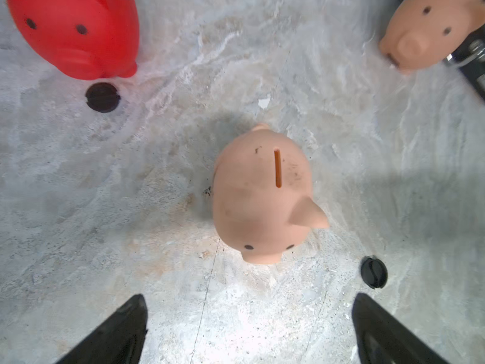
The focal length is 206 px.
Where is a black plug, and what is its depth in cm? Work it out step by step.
Location: (103, 97)
Opposite edges: (97, 111), (108, 83)
Size in the image = √((108 - 97)² + (111 - 83)²) = 30 px
True size ≈ 3.6 cm
Depth = focal length · true size / size in the image = 206 · 3.6 / 30 = 24.7 cm
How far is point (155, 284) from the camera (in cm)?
22.6
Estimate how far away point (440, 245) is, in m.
0.307
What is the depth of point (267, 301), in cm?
24.4
